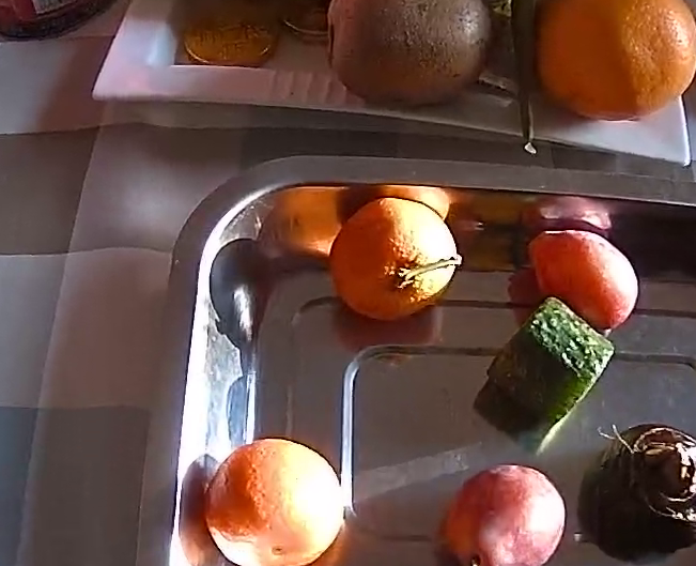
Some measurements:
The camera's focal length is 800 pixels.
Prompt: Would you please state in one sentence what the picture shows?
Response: The picture shows brightly lit fruit and vegetable pieces spread out on a metal tray, beside a white dish on a checked surface.

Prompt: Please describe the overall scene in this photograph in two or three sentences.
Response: A shiny metal tray holds several pieces of produce, including orange citrus fruits, reddish round fruits, a cut piece of green vegetable and a dark, rounded item at the right edge. Behind it, a white dish holds a brown, rounded item, another orange fruit and a gold-coloured, coin-like disc. Both rest on a surface with a grey and white checked pattern, lit by strong light.

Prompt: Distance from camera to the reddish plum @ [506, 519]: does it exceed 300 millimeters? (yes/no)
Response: no

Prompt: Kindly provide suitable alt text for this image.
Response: Assorted fruit and vegetables on a metal tray, with a white dish of further items behind it.

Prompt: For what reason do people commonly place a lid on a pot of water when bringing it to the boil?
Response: A lid traps heat and steam, so the water boils sooner and less energy is used.

